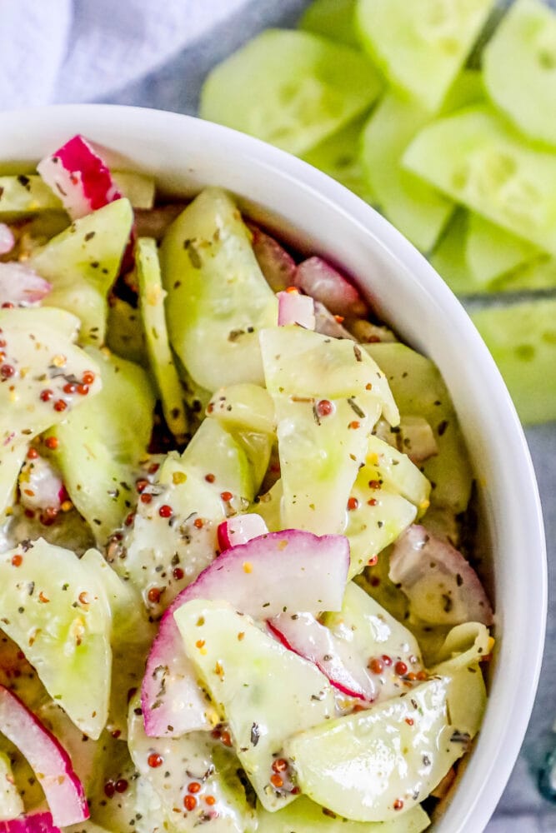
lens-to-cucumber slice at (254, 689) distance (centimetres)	23.5
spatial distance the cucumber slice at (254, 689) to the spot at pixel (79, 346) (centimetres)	6.9
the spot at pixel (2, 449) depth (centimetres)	24.5
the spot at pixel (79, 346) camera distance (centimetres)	25.6
